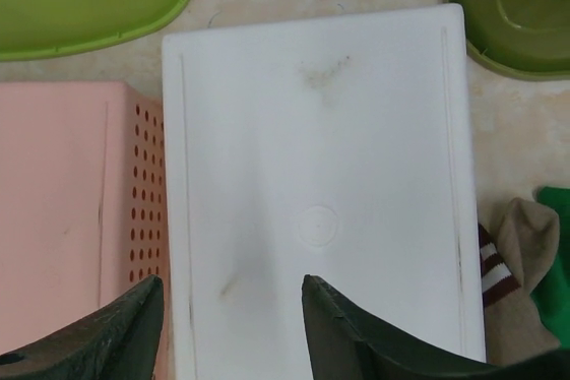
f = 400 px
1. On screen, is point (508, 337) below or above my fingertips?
below
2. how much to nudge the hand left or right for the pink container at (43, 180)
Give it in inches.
left 5.2 in
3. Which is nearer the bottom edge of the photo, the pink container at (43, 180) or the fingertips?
the fingertips
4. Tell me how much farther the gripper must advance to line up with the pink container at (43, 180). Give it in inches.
4.6 in
